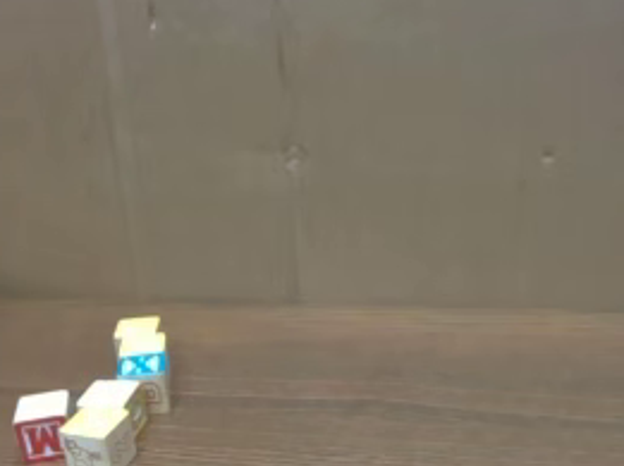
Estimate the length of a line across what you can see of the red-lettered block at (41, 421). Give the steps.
Actual size ≈ 4.1 cm
Opposite edges: (41, 393), (41, 462)
Size in the image = 462 - 393 = 69 px
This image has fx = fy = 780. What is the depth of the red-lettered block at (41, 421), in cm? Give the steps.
Depth = focal length × actual size / size in the image = 780 × 4.1 / 69 = 46.3 cm
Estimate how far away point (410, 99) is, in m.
0.570
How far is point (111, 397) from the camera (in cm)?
46.8
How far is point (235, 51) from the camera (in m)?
0.585
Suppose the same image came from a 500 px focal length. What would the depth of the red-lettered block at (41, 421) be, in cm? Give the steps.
Depth = focal length × actual size / size in the image = 500 × 4.1 / 69 = 29.7 cm
